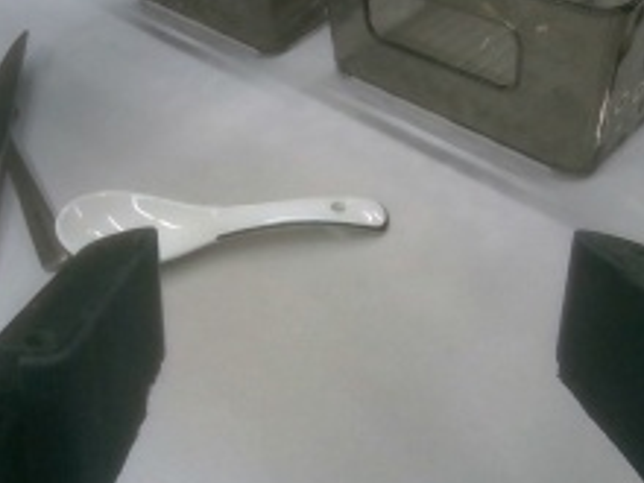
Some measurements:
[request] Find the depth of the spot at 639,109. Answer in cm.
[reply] 26.8 cm
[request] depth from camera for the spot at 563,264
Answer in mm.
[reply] 239 mm
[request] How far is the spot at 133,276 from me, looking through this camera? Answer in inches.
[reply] 3.4 in
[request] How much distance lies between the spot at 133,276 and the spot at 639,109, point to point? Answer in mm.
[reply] 249 mm
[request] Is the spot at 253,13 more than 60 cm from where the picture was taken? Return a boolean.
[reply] false
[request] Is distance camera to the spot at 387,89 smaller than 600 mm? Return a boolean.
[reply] true
